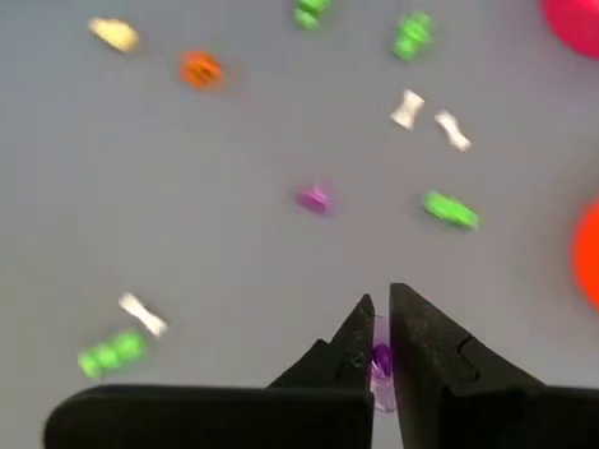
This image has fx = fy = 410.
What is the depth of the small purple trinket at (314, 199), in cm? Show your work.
Real size ≈ 2.1 cm
Endpoints: (297, 199), (329, 199)
Apparent size = 329 - 297 = 32 px
Depth = focal length · real size / apparent size = 410 · 2.1 / 32 = 26.9 cm
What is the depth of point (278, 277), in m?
0.260
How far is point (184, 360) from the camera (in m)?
0.245
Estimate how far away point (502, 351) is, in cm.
27.9
